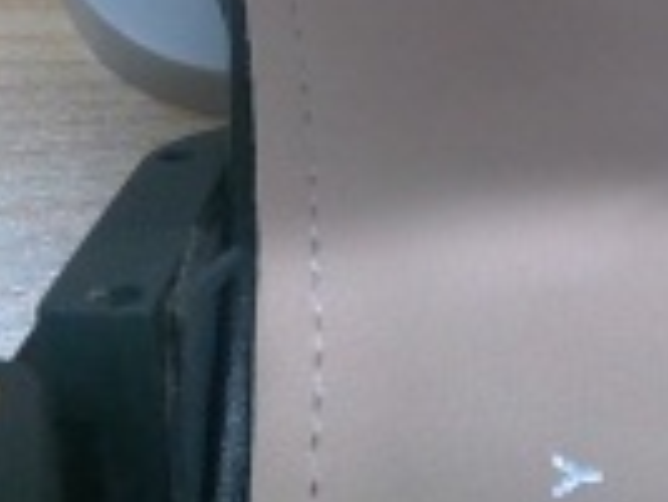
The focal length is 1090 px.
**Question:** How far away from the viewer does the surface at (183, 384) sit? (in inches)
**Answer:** 3.1in

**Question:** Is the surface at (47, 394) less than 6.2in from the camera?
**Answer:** yep

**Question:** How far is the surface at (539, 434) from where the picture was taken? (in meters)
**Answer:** 0.081m

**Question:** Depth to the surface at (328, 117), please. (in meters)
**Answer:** 0.091m

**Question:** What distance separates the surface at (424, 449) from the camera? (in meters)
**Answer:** 0.081m

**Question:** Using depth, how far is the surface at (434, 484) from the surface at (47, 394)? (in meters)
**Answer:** 0.028m

